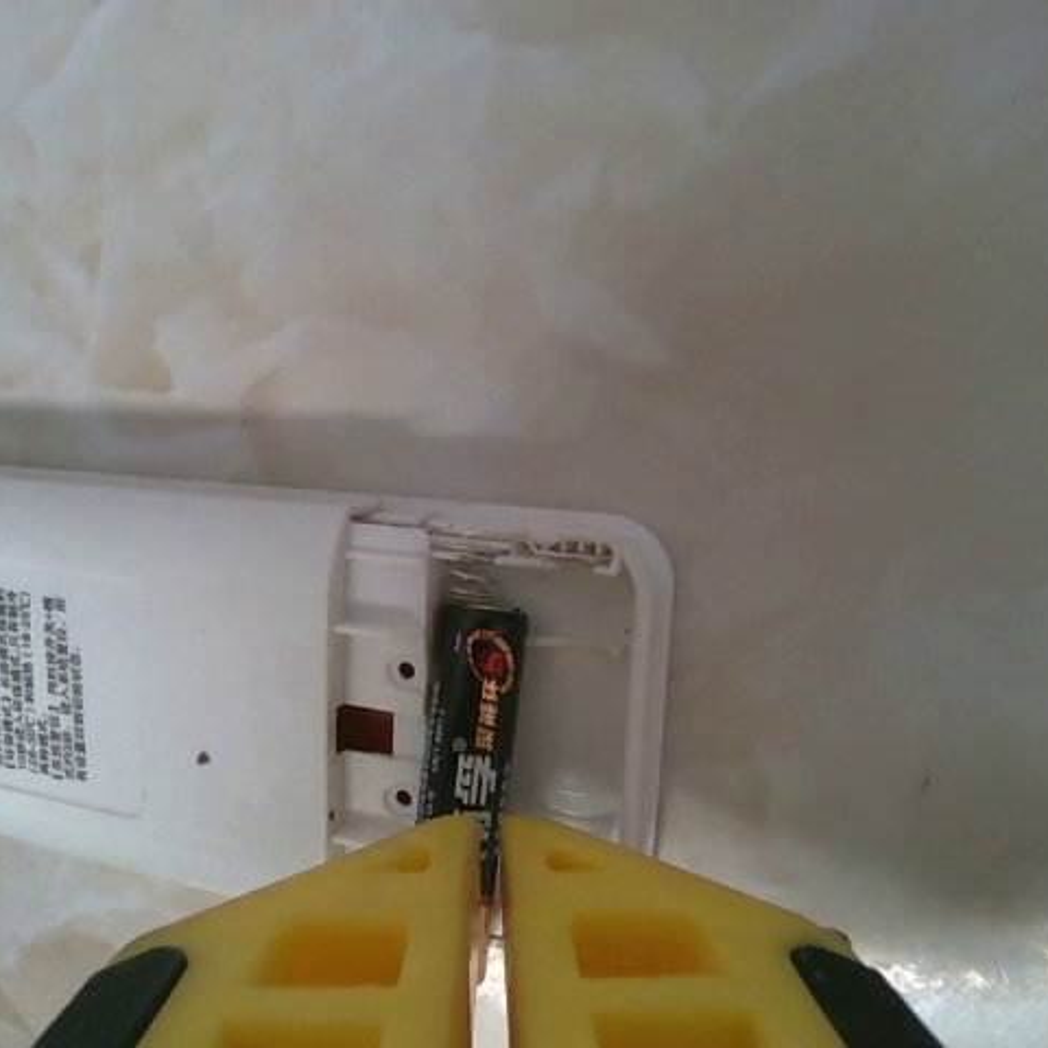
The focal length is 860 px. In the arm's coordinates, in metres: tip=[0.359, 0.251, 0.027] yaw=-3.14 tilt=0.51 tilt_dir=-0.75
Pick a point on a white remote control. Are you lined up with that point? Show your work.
White remote control: at (116, 667)
Where the gripper would land: (541, 797)
Error right in the picture ≈ -0.051 m
Error up in the picture ≈ 0.016 m
Picture right, in the arm's axes = (cos(yaw), sin(yaw)) = (cos(-3.14), sin(-3.14)) = (-1.000, -0.002)
Picture up, in the arm's axes = (-sin(yaw), cos(yaw)) = (0.002, -1.000)
Move = error right * picture right + error up * picture up = -0.051 * (-1.000, -0.002) + 0.016 * (0.002, -1.000) = (0.051, -0.016) m
New position = tip + move = (0.359, 0.251) + (0.051, -0.016) = (0.410, 0.235) m
Distance to move = sqrt(0.051^2 + (-0.016)^2) = 0.053 m
Lined up (within 0.02 m)? 0.053 >= 0.02, so no
